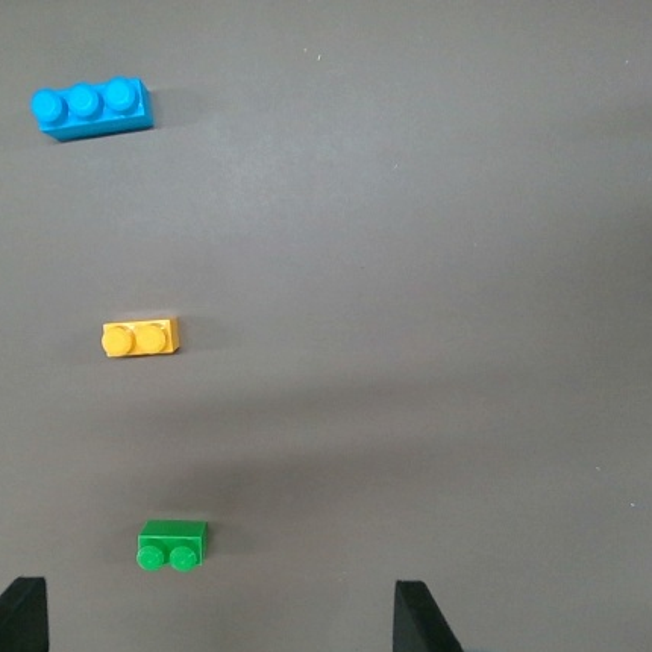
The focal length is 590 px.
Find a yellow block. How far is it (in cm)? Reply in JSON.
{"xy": [123, 337], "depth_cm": 53.3}
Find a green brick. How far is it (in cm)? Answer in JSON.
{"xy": [167, 542], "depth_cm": 57.7}
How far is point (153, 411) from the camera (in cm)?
59.2
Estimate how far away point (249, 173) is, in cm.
54.8
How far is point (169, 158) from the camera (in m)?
0.547
